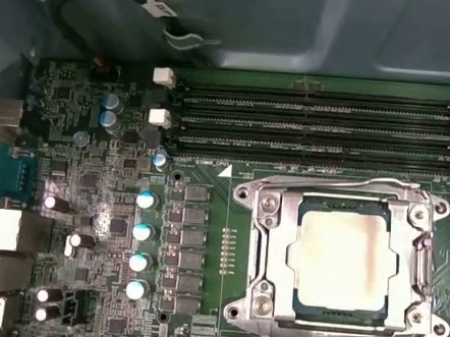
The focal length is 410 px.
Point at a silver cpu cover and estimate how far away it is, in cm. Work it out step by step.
Position in the image: (339, 274)
Endpoints: (249, 258), (432, 262)
Apparent size = √((432 - 249)² + (262 - 258)²) = 183 px
True size ≈ 8.3 cm
Depth = focal length × true size / apparent size = 410 × 8.3 / 183 = 18.6 cm
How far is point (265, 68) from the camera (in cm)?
20.3
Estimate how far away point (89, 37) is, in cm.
18.1
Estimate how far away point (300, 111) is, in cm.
19.4
